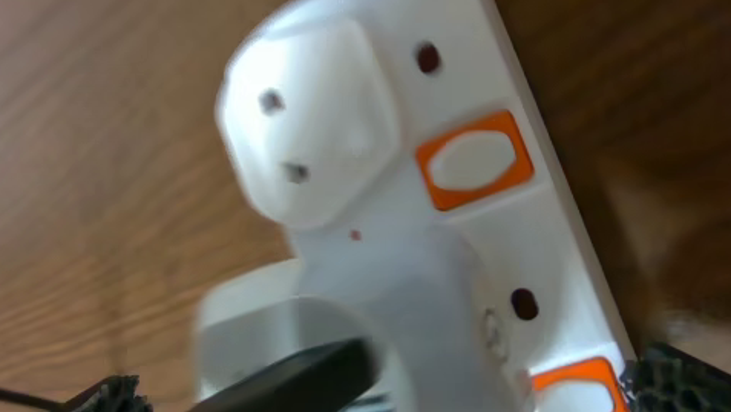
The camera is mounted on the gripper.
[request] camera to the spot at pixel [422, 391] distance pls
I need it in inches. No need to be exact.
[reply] It's 3 in away.
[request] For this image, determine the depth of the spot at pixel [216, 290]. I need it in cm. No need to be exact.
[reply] Looks like 11 cm.
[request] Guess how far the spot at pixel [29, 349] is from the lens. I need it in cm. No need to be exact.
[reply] About 26 cm.
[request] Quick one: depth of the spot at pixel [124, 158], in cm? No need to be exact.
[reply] Depth: 20 cm.
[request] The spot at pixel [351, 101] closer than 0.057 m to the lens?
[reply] No.
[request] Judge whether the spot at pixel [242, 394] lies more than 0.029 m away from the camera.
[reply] Yes.
